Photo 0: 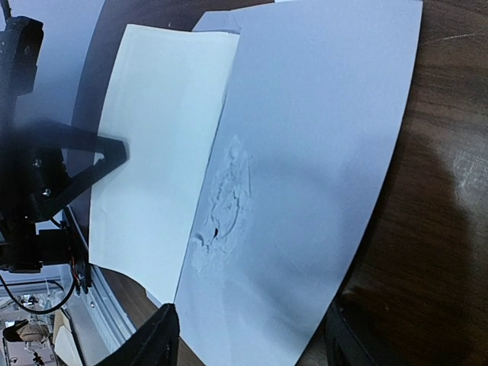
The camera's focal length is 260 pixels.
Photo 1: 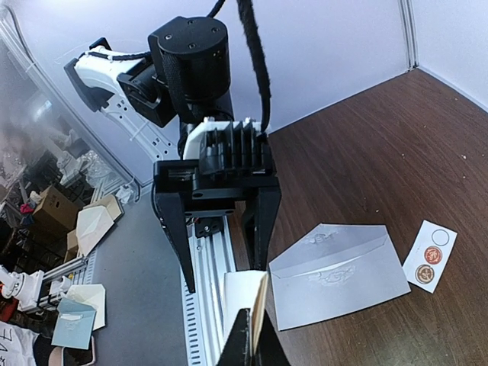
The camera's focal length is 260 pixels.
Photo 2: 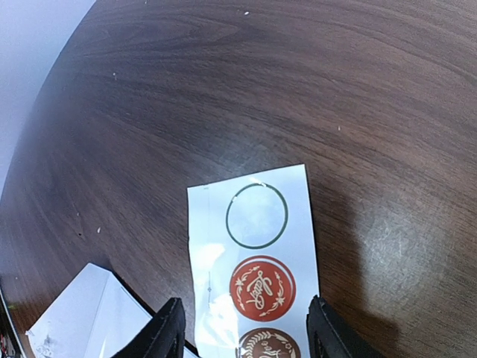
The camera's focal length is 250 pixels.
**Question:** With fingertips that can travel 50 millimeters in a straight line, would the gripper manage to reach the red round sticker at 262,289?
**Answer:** Yes

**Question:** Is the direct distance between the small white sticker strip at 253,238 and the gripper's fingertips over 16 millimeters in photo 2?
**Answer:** Yes

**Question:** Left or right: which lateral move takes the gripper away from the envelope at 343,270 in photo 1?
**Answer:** Left

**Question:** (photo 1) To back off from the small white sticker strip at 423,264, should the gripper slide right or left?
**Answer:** Left

